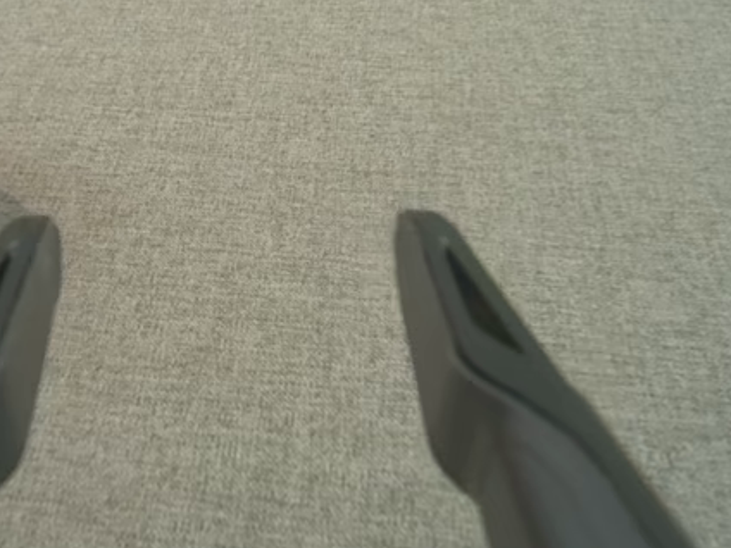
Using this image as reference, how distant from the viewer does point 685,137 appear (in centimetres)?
23.7

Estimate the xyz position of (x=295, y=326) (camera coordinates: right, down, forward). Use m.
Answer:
(-0.015, 0.011, 0.186)

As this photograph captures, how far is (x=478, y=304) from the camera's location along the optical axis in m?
0.10

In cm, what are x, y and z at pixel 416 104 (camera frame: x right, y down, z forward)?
(1.4, -4.7, 23.7)

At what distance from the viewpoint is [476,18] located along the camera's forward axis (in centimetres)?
27.1

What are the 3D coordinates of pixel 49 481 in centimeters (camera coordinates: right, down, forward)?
(-6.0, 4.0, 16.0)

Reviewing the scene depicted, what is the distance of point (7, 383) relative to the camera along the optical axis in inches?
3.26

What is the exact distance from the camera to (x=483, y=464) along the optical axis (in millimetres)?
88

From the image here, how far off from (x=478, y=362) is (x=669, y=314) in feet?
0.40

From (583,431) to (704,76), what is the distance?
20.1 cm

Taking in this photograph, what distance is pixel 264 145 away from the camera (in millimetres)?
222

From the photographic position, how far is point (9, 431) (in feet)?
0.27

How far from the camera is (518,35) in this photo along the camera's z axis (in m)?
0.27

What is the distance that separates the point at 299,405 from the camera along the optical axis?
6.89 inches

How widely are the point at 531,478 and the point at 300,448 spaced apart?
95 mm
